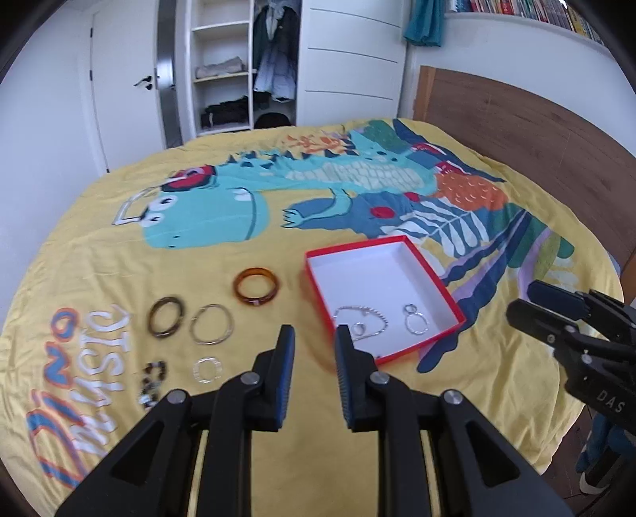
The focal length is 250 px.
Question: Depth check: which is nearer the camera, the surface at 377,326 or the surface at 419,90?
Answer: surface at 377,326

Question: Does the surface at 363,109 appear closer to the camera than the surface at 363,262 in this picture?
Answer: no

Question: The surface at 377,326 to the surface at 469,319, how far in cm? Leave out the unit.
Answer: 17.5

